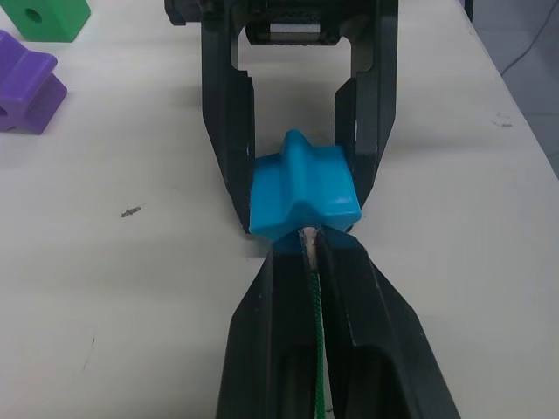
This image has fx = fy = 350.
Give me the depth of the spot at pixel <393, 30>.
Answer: Approximately 11 centimetres.
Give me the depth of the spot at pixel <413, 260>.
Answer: Approximately 11 centimetres.
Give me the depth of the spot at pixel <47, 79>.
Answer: Approximately 15 centimetres.
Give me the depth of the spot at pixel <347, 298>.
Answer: Approximately 7 centimetres.
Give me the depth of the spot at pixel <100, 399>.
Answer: Approximately 9 centimetres.
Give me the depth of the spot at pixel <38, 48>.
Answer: Approximately 18 centimetres.
